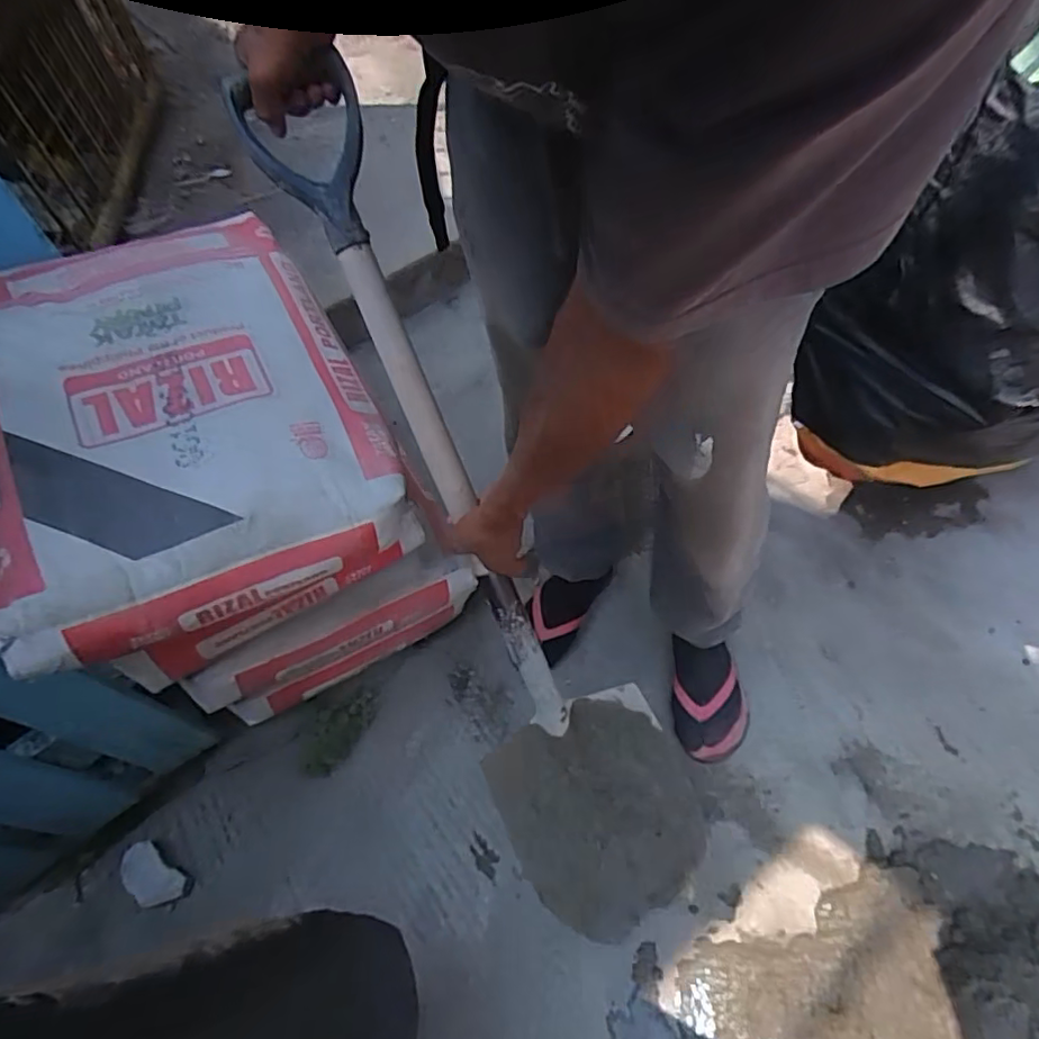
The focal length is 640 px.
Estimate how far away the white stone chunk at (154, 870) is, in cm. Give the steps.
Edges: (125, 851), (176, 901)
True size ≈ 10.8 cm
Size in pixels = √((176 - 125)² + (901 - 851)²) = 71 px
Depth = focal length × true size / size in pixels = 640 × 10.8 / 71 = 97.4 cm
